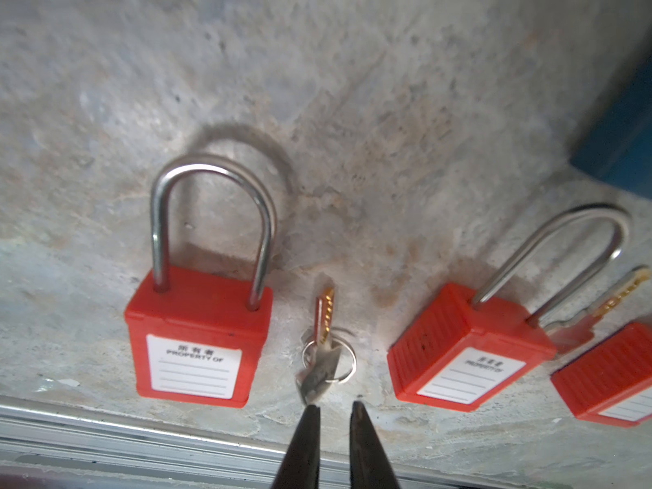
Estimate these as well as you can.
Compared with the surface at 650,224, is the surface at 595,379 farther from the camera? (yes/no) yes
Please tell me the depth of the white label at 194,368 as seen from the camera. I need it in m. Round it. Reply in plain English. 0.09 metres from the camera.
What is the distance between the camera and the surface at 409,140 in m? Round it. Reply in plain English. It's about 0.07 metres away.
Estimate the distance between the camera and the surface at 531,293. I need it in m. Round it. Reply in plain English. About 0.10 metres.
